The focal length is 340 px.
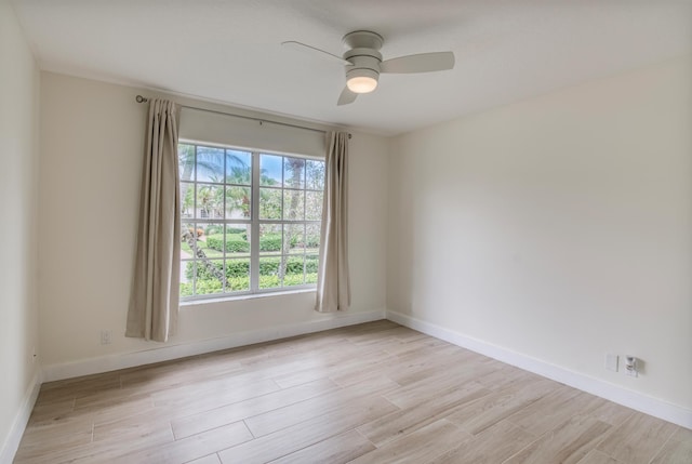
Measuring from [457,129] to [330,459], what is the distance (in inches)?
130

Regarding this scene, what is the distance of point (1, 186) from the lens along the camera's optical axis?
1.77 meters

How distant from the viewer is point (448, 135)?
3.87m

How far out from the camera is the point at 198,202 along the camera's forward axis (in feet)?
11.3

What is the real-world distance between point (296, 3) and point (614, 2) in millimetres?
1638

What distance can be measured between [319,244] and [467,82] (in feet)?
7.71

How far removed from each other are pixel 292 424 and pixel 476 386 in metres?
1.53

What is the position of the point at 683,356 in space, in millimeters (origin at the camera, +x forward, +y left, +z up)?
(2297, -2260, -832)

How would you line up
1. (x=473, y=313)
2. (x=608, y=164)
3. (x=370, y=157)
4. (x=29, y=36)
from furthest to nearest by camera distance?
(x=370, y=157) → (x=473, y=313) → (x=608, y=164) → (x=29, y=36)

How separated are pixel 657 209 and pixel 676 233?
191mm

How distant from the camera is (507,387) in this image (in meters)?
2.80

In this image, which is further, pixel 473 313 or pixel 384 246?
pixel 384 246

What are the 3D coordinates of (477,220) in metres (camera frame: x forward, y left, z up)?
(3.59, -1.37, 0.12)

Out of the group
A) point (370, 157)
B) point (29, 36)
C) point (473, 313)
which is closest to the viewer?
point (29, 36)

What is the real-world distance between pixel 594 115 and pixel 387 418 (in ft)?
9.11

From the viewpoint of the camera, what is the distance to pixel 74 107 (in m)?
2.79

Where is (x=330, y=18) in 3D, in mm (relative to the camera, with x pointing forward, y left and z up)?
(1949, 89, 1209)

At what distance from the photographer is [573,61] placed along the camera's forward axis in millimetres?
2396

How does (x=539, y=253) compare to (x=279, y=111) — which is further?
(x=279, y=111)

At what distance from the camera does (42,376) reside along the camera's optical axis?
271 centimetres

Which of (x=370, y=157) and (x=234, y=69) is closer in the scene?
(x=234, y=69)

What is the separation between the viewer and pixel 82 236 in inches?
112

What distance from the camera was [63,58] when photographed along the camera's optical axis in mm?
2521
